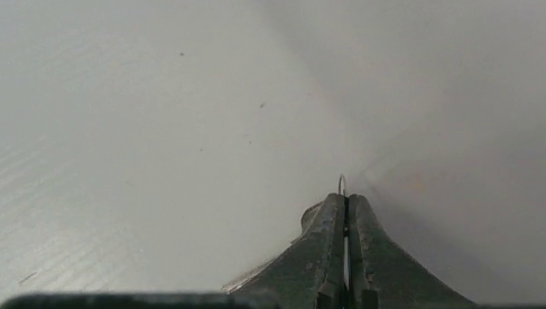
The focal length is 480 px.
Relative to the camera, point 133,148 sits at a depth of 180 mm.
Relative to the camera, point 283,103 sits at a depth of 179 mm.
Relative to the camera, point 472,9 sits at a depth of 182 mm.
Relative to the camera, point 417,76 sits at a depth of 176 mm.
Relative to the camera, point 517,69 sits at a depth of 172 mm.
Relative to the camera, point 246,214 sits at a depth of 168 mm.
